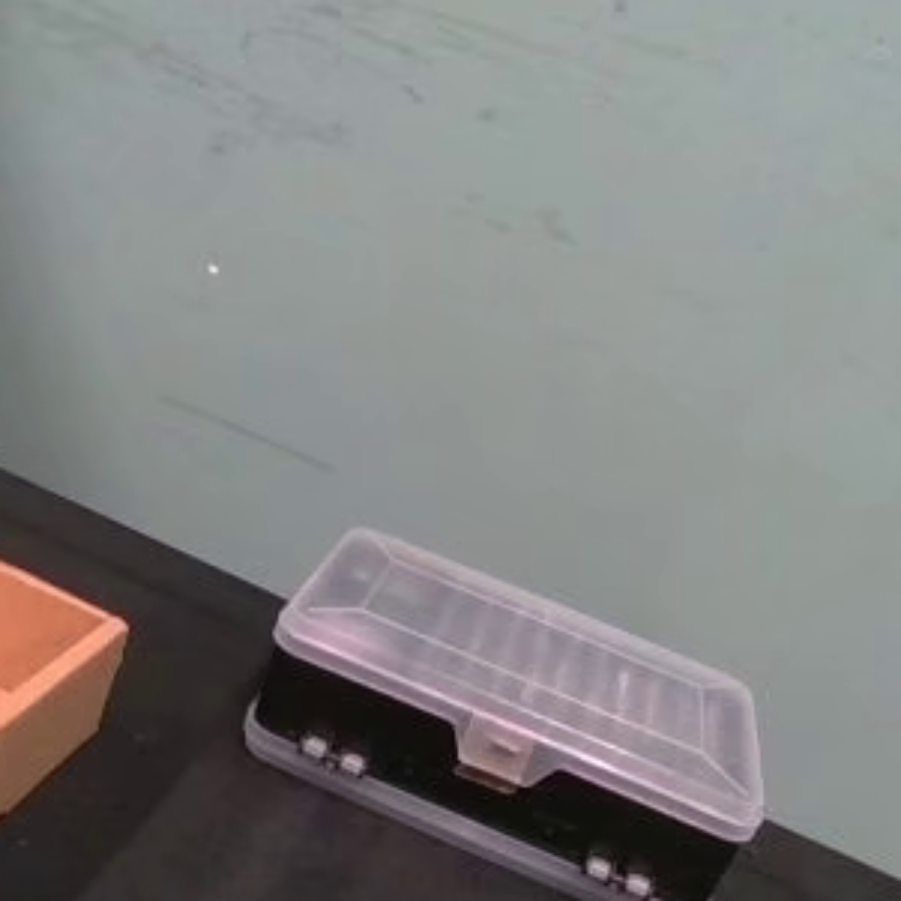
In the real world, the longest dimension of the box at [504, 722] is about 15 cm.
